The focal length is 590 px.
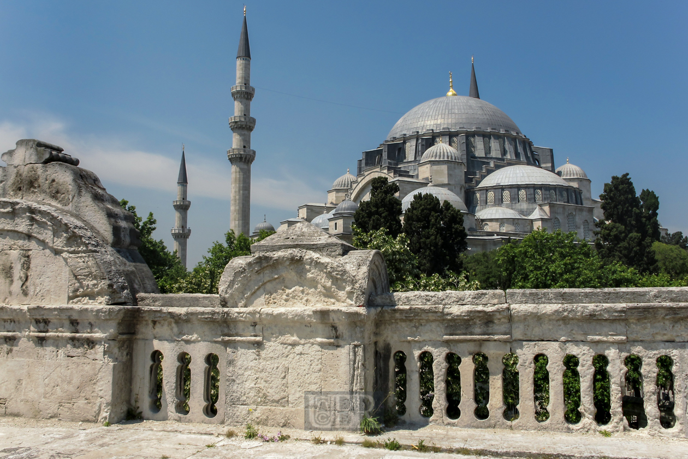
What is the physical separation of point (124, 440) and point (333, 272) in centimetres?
183

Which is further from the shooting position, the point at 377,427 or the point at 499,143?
the point at 499,143

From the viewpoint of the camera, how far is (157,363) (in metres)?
4.77

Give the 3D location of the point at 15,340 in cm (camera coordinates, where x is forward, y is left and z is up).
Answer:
(475, 266, -90)

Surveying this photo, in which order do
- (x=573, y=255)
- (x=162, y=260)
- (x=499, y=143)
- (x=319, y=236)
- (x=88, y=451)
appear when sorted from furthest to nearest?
(x=499, y=143), (x=162, y=260), (x=573, y=255), (x=319, y=236), (x=88, y=451)

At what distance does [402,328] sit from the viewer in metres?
4.26

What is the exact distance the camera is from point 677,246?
129 feet

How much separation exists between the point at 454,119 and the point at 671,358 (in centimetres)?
5061

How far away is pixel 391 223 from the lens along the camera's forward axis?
85.3ft

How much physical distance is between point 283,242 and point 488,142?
165 ft

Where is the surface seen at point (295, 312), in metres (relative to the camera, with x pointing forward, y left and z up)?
(4.12, 0.34, -0.58)

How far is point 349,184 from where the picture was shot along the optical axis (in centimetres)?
5091

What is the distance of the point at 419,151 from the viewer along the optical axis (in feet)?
167

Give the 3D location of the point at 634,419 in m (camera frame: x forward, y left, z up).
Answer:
(5.10, -2.52, -1.65)

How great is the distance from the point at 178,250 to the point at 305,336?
43.2m

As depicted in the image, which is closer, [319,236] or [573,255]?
[319,236]

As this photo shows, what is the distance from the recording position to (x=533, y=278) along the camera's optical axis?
19125 mm

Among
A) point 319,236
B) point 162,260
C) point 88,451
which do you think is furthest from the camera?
point 162,260

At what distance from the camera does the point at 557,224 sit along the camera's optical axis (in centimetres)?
4216

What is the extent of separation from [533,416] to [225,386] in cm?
220

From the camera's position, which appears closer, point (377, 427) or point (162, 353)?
point (377, 427)

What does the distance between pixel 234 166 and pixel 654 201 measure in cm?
2415

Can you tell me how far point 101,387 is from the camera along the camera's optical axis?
177 inches
